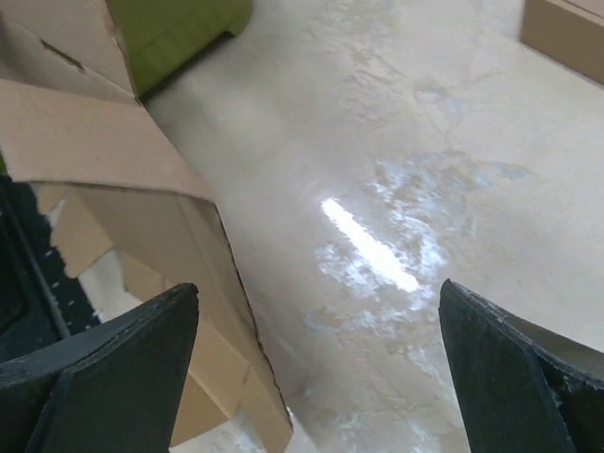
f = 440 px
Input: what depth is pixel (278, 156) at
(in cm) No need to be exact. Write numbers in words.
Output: forty centimetres
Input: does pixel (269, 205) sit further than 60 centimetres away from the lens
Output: no
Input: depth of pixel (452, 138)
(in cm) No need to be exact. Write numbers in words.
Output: thirty-five centimetres
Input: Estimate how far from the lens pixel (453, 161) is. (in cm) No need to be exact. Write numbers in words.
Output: thirty-four centimetres
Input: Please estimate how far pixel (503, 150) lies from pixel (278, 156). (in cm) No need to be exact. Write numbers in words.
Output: nineteen centimetres
